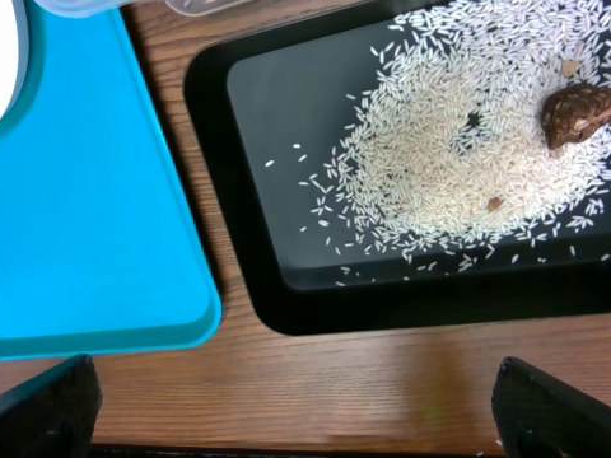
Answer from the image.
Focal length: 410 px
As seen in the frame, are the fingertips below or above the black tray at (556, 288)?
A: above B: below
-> B: below
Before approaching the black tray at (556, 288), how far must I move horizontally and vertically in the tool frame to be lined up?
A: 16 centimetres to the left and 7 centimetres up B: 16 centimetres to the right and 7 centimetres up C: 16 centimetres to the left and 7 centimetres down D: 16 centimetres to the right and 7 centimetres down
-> D: 16 centimetres to the right and 7 centimetres down
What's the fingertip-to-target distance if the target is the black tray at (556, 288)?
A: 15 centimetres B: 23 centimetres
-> B: 23 centimetres
